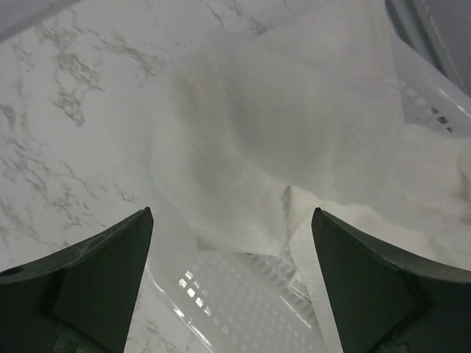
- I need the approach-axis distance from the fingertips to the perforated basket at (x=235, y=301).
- 0.023 m.
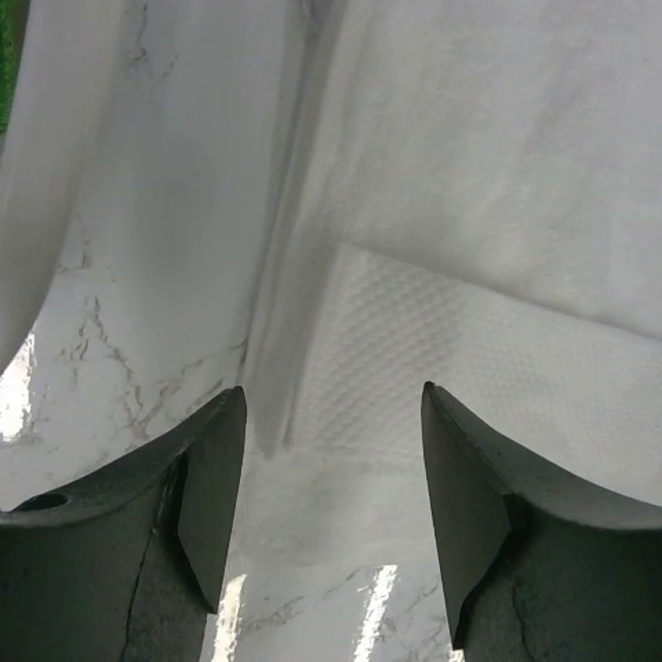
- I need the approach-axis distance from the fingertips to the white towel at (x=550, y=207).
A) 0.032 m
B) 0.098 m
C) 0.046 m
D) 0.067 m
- B
